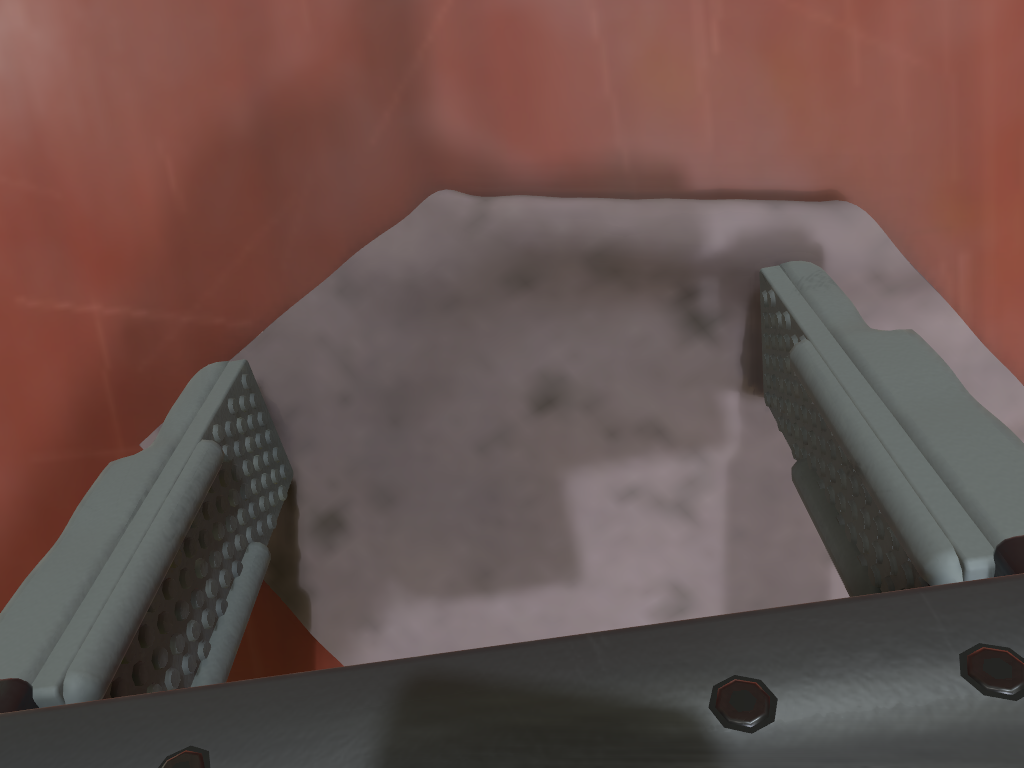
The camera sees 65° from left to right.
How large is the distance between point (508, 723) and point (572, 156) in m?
0.113

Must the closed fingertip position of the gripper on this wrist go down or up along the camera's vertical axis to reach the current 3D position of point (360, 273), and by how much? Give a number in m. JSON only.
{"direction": "up", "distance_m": 0.020}

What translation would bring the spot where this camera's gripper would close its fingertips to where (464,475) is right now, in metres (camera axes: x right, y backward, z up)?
(-0.009, -0.009, -0.020)

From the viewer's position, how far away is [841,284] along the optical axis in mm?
146

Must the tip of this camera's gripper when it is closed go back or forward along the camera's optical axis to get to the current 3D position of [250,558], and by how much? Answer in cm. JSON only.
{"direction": "back", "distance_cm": 1.8}

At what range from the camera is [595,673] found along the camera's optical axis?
0.063m

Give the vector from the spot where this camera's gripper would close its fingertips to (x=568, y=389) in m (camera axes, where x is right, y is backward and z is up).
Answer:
(0.012, -0.004, -0.002)

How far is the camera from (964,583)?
0.064m

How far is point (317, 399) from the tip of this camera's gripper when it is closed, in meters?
0.040

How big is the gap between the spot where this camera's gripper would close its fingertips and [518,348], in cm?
0.7

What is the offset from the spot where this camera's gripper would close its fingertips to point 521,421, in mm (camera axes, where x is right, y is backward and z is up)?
(2, -6, -9)

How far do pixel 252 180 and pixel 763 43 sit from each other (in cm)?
9.8

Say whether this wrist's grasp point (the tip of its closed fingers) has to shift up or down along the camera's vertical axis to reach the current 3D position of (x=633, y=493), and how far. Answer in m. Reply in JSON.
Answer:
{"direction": "down", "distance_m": 0.023}

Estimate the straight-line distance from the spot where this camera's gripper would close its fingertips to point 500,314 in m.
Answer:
0.012

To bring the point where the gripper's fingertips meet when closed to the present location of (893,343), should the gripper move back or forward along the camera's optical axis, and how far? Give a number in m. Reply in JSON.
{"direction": "back", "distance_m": 0.042}

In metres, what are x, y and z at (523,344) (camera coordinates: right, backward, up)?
(0.002, -0.157, 0.008)

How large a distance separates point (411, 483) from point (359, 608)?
3.1cm

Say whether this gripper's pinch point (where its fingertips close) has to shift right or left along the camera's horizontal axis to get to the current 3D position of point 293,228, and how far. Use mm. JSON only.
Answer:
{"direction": "left", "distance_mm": 42}

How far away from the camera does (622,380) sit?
157mm

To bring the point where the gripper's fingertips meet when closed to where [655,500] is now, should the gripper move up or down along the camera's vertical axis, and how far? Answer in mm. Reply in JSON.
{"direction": "down", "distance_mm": 25}
